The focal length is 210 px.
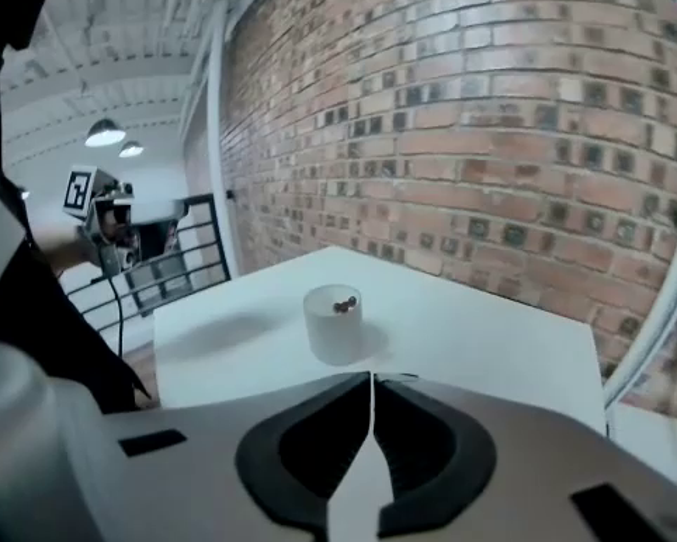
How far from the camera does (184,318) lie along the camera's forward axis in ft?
1.44

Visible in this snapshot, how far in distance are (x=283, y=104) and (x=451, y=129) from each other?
0.83 metres

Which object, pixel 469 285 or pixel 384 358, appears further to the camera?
pixel 469 285

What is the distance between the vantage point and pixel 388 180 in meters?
0.56

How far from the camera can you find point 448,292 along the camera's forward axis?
0.45 meters

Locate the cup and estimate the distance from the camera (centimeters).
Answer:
[332, 323], 27.0 centimeters

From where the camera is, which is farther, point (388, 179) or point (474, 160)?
point (388, 179)

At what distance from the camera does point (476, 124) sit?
33.3cm

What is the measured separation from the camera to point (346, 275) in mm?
577

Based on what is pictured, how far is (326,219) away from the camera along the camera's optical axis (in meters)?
0.82

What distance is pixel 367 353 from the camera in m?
0.32

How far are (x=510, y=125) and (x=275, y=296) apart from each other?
0.64m

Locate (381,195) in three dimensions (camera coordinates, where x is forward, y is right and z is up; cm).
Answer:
(59.2, 12.3, 22.3)

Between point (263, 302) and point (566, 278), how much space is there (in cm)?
66.9

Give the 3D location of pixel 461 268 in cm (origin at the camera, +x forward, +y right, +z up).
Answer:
(47.1, 30.5, 0.5)

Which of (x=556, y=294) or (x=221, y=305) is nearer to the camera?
(x=556, y=294)

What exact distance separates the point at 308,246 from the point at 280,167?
42.6cm

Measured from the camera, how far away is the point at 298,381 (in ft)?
0.93
